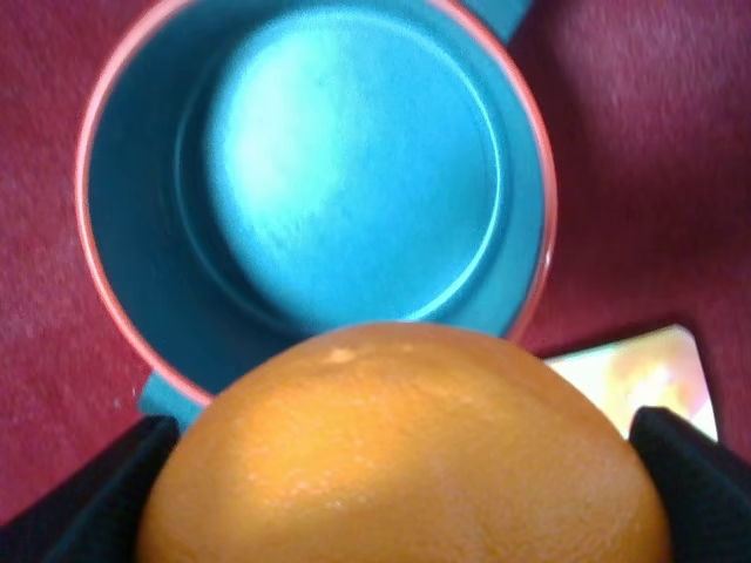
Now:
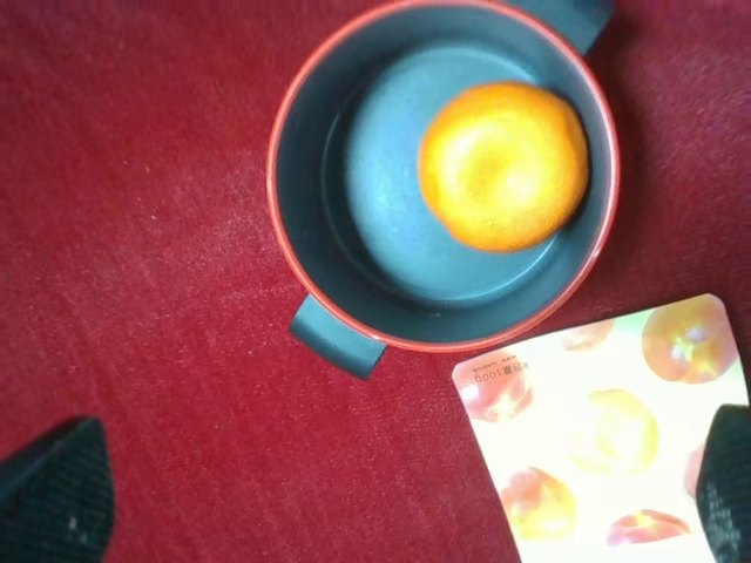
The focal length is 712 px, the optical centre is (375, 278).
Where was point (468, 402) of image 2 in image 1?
hidden
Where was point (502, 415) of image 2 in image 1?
hidden
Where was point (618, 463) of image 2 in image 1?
hidden
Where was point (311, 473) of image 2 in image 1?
hidden
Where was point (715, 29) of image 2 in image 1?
out of view
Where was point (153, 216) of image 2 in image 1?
out of view
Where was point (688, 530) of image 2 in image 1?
out of view
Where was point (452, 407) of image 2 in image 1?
hidden
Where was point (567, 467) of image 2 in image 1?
hidden
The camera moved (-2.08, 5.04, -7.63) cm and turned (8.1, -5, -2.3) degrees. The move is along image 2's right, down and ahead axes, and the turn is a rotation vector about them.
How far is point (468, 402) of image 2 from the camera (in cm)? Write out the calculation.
Same point in image 1: hidden, so can't triangulate
Estimated depth ~ 37.6 cm
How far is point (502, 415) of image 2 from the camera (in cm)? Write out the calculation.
Same point in image 1: hidden, so can't triangulate
Estimated depth ~ 37.2 cm
